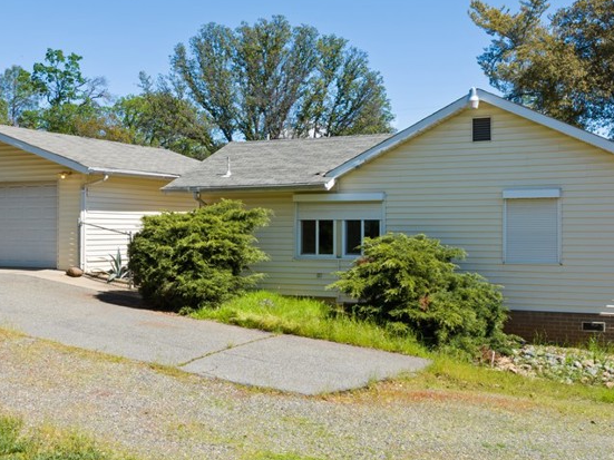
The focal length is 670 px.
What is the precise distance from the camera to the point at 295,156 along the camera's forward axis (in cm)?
1782

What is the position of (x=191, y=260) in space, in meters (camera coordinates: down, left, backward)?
(0.60, 2.32, -13.31)

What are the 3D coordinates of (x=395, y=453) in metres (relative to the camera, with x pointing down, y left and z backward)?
(1.94, -0.75, -5.98)

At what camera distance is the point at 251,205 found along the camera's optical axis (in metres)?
15.9

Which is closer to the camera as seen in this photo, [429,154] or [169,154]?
[429,154]

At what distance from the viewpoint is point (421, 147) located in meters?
14.5

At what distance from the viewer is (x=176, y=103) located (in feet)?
160

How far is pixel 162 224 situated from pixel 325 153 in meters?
5.89

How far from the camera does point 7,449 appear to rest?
5.10m

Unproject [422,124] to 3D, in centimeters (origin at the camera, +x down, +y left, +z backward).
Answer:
(-219, -237, -1418)

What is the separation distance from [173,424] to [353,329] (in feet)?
19.2

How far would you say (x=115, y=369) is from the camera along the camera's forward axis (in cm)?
843

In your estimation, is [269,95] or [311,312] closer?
[311,312]

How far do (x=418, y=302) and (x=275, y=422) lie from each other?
551cm

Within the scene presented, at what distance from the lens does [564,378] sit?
11070 mm

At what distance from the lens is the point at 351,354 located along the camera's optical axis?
1069 cm

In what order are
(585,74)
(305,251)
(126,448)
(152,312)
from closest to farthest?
(126,448) < (152,312) < (305,251) < (585,74)

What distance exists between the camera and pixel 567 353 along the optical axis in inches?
498

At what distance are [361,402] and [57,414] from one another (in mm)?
3474

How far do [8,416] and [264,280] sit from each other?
9773 millimetres

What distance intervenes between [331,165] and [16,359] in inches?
380

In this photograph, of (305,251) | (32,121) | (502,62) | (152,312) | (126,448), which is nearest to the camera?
(126,448)

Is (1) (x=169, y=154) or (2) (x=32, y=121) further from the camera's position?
(2) (x=32, y=121)
